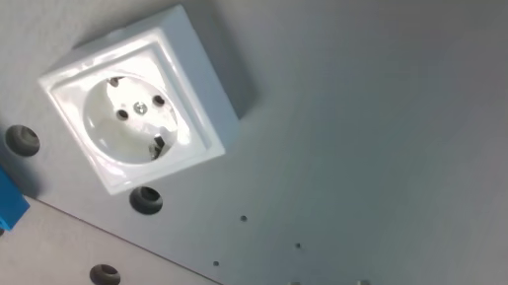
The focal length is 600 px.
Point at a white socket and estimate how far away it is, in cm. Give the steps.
Location: (141, 100)
Opposite edges: (74, 137), (213, 69)
Apparent span = sqrt((213 - 74)^2 + (137 - 69)^2) = 155 px
Real span ≈ 7.2 cm
Distance = focal length * real span / apparent span = 600 * 7.2 / 155 = 27.9 cm
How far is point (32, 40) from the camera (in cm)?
29.8
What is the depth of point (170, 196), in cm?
33.5
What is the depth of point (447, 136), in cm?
31.9
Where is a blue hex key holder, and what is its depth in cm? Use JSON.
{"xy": [14, 205], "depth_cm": 32.0}
